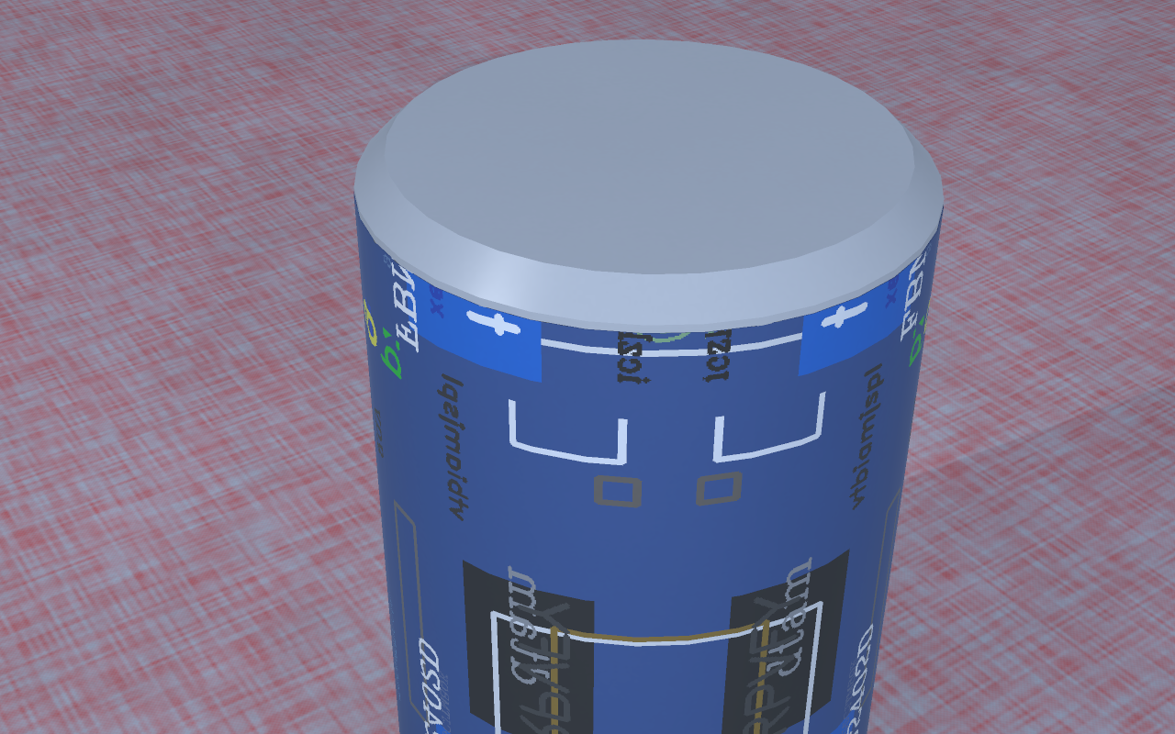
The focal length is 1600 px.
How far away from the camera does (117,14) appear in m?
0.528

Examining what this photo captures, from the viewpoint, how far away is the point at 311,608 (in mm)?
290

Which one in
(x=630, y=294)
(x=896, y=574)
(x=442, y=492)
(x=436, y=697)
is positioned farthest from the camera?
(x=896, y=574)

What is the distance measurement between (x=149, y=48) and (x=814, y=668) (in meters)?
0.366

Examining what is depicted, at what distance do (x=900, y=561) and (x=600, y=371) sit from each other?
0.143 meters

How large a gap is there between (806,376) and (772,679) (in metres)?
0.047

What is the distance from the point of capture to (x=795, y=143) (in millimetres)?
201

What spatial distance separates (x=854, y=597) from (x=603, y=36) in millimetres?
335

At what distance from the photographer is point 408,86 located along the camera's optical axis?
18.96 inches

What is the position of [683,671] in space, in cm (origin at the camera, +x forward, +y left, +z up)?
(20.2, -1.2, -3.8)

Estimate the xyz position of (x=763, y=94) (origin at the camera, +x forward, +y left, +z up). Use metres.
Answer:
(0.213, -0.023, 0.036)

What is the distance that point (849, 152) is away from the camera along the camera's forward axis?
0.199 meters

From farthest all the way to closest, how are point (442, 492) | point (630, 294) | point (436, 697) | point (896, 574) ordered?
point (896, 574)
point (436, 697)
point (442, 492)
point (630, 294)

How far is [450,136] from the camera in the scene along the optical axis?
0.662 ft

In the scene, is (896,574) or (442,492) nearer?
(442,492)

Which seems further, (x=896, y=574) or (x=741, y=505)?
(x=896, y=574)

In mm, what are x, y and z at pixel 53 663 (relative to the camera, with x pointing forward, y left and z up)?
(278, 93, -52)

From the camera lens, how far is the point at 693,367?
0.577 feet

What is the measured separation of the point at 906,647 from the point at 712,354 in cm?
12.7

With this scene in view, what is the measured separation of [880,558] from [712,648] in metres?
0.029

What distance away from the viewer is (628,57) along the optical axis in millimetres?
223

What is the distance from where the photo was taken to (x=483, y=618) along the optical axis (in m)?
0.205

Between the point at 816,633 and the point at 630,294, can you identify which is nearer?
the point at 630,294
